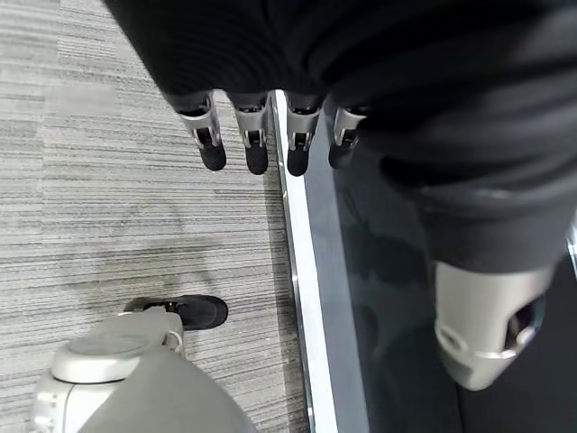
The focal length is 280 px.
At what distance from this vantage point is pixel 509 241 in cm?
6.2

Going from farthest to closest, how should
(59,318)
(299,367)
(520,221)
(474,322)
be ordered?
(299,367) > (59,318) > (474,322) > (520,221)

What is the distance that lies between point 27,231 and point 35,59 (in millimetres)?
334

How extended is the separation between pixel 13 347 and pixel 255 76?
62.7 centimetres

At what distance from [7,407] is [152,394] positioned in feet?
1.70

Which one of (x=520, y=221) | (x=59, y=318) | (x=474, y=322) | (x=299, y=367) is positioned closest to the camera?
(x=520, y=221)

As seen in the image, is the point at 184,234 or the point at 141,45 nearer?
the point at 141,45

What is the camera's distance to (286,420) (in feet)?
1.81

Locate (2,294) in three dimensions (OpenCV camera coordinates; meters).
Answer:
(-0.482, 0.102, 0.462)

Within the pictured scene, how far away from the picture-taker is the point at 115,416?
0.405ft

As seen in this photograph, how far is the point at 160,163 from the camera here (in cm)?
57.6

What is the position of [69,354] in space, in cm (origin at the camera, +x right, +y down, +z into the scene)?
(-15.2, 8.3, 19.1)

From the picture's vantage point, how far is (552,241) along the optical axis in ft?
0.20

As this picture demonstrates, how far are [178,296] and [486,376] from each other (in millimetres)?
531

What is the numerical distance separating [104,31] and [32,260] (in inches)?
18.89

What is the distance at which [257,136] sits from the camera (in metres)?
0.17

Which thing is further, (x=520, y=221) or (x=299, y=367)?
(x=299, y=367)

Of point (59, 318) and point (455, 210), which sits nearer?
point (455, 210)

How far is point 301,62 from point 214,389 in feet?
0.51

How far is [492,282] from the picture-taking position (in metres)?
0.07

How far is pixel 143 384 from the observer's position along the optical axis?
0.16 meters

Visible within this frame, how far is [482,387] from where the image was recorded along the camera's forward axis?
0.10 m

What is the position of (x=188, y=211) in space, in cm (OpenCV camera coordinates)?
(-21.4, -4.3, 57.1)
